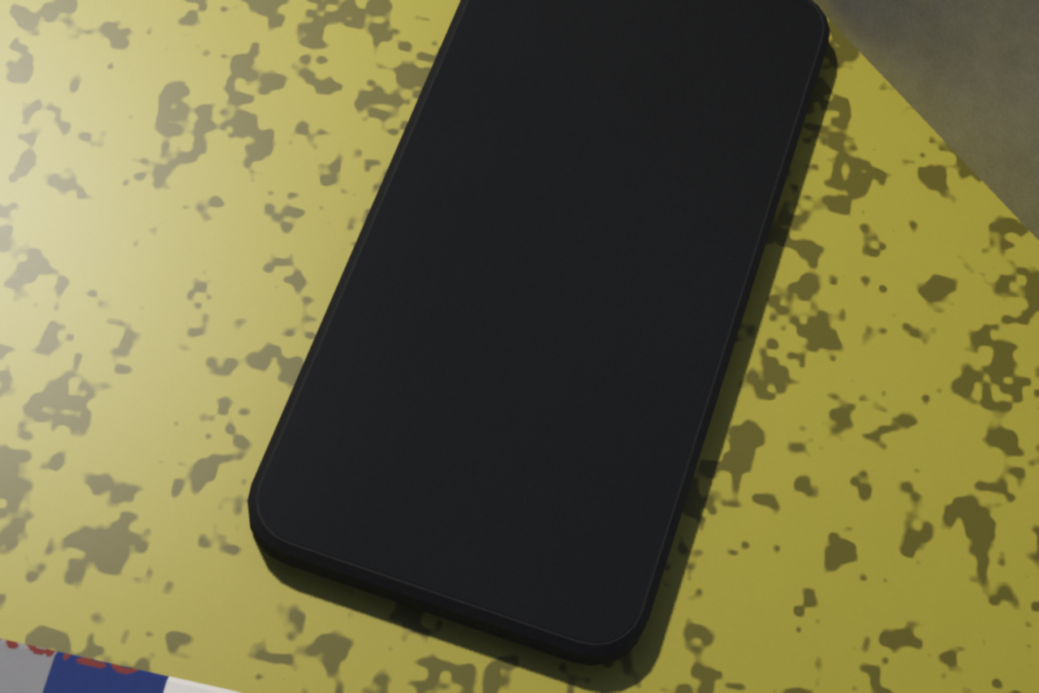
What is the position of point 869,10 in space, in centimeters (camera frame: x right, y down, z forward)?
(7.3, -7.0, 40.5)

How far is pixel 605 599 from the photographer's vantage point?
1.131 feet

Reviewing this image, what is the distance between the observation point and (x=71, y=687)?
236 mm

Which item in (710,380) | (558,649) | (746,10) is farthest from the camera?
(746,10)

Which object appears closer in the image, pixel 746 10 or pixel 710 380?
pixel 710 380

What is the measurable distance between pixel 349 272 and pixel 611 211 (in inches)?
2.09

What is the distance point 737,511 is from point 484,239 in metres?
0.07

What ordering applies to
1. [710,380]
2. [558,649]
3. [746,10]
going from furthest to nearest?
1. [746,10]
2. [710,380]
3. [558,649]

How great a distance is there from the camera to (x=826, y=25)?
1.341 ft

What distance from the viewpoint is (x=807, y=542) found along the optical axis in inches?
14.25

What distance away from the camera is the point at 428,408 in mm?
359

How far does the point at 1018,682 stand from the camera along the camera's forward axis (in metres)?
0.35

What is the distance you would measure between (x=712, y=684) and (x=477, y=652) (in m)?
0.04

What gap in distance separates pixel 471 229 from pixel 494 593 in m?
0.07

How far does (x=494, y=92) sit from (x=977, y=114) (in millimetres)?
97

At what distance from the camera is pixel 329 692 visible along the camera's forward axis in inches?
13.43

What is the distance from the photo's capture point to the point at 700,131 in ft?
1.29

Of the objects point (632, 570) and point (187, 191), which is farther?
point (187, 191)

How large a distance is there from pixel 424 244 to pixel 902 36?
0.358 feet

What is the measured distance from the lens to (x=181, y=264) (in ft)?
1.24

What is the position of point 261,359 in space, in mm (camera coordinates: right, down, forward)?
(-49, 2, 370)

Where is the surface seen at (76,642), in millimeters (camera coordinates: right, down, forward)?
(-77, 52, 341)
